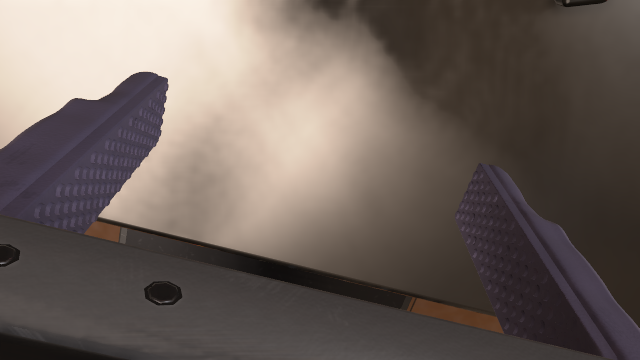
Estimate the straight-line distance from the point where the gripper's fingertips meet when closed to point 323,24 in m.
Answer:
0.117

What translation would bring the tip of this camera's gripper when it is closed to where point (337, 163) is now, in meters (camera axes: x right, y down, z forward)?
(0.011, 0.000, 0.127)

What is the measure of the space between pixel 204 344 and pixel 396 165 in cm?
25.9

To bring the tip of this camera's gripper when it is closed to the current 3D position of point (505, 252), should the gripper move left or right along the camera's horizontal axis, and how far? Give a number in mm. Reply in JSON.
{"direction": "right", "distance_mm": 53}

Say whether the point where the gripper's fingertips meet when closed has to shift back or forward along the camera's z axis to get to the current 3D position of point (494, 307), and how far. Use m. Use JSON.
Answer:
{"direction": "back", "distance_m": 0.037}

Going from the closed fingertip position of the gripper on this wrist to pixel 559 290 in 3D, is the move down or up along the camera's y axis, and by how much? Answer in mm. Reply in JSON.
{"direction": "down", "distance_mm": 36}

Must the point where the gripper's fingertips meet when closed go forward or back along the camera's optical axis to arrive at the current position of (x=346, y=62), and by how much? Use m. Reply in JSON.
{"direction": "forward", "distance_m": 0.101}

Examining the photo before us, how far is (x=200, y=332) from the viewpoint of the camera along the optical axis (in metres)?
0.063

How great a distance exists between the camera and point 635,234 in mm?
330

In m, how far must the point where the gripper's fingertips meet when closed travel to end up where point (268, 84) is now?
0.119

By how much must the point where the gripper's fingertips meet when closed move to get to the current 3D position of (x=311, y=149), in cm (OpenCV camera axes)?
(-0.5, -0.8, 12.3)

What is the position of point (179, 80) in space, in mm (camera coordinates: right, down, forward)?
(-79, -56, 292)

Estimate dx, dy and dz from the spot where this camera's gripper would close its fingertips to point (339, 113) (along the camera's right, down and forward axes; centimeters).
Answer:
(1.1, -2.8, 11.3)

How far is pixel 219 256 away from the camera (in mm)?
1002

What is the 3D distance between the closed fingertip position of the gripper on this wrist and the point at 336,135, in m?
0.121

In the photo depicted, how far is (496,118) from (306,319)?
0.256 meters

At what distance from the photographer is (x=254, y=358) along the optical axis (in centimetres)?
6.2

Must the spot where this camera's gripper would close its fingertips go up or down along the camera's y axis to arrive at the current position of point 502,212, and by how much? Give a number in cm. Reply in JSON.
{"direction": "down", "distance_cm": 2.0}

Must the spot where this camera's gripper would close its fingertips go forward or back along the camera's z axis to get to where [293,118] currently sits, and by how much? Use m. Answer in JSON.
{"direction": "forward", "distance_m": 0.115}

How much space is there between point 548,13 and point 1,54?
296 mm
